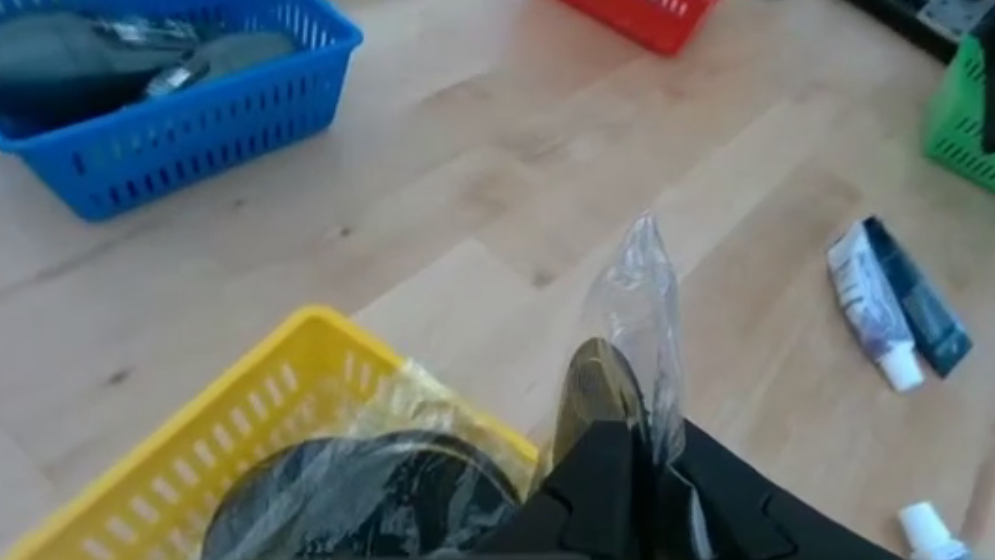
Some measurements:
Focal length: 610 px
Taking its longest dimension, the white tube at (869, 306) measures about 0.096 metres.
The width across the white tube at (869, 306) works out to 0.030 metres.
distance from the yellow bin at (115, 543) to the white tube at (869, 306) is roughly 0.349 metres
